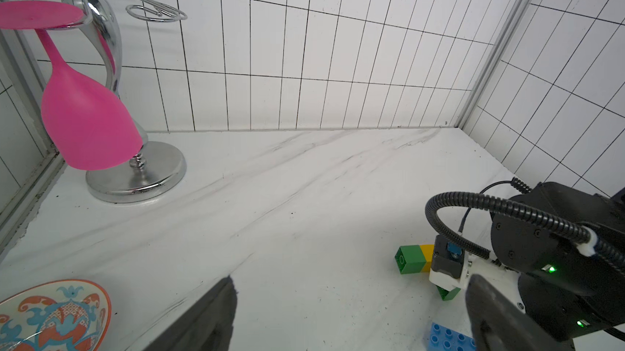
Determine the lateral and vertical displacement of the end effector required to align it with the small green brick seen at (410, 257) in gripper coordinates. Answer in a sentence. In the tool frame, pointing the fingers straight at the small green brick seen at (410, 257) calls for a shift of 11.7 cm right and 25.3 cm down.
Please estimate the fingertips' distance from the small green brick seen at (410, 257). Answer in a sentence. The separation between the fingertips and the small green brick seen at (410, 257) measures 36.1 cm.
